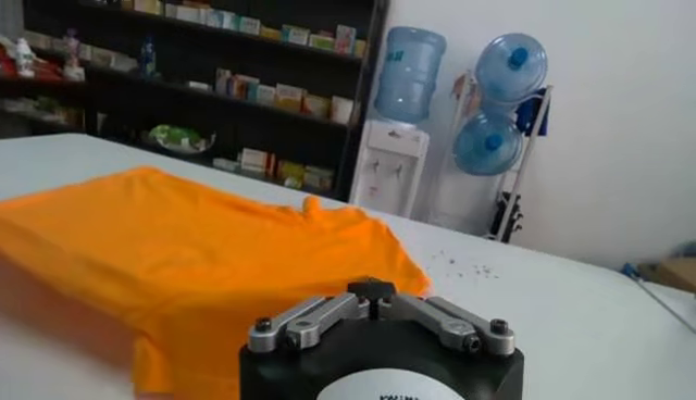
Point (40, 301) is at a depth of 0.310 metres.
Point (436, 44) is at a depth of 1.514 metres.
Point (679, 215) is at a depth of 1.831 metres.
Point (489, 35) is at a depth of 1.749 metres.
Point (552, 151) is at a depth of 1.850 metres.
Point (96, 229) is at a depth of 0.435 metres.
